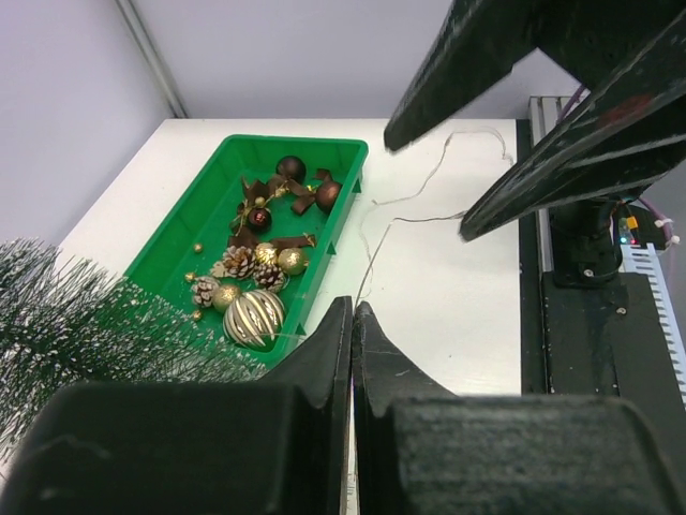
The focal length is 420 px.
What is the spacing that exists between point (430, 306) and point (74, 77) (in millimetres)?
685

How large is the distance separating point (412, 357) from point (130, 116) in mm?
714

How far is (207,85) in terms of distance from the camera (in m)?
0.866

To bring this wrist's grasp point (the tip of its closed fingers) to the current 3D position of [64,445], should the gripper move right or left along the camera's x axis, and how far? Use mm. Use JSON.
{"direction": "left", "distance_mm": 22}

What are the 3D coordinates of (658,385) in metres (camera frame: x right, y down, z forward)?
(0.299, 0.123, 0.399)

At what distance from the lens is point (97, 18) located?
71.9 cm

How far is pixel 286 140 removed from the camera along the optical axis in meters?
0.663

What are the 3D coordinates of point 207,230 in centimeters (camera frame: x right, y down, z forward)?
(-21.6, -4.3, 64.0)

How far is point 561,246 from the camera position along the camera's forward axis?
1.678ft

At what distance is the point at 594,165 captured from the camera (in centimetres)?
14.5

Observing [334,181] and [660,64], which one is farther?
[334,181]

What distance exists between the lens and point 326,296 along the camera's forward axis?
20.98 inches

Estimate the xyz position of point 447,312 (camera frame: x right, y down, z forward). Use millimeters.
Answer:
(117, 64, 493)

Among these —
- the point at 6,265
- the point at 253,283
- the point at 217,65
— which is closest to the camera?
the point at 6,265

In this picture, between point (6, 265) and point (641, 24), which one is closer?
point (641, 24)

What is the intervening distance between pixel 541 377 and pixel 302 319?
264 millimetres

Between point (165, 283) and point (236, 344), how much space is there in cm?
19.6

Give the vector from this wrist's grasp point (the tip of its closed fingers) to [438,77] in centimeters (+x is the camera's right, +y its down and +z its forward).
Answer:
(3.2, -8.4, 0.0)

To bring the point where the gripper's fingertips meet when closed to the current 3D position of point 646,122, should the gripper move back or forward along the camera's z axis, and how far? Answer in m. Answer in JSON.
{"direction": "back", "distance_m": 0.022}

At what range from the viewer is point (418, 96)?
0.499ft

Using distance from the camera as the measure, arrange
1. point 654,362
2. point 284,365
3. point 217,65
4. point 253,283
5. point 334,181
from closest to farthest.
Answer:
1. point 284,365
2. point 654,362
3. point 253,283
4. point 334,181
5. point 217,65

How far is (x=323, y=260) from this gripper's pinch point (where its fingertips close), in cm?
39.0

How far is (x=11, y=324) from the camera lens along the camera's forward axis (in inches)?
7.18

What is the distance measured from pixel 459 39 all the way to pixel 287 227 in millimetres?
491

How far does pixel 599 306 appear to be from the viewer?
461mm

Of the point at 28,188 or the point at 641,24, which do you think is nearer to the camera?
the point at 641,24

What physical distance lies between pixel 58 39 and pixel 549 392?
0.852 m
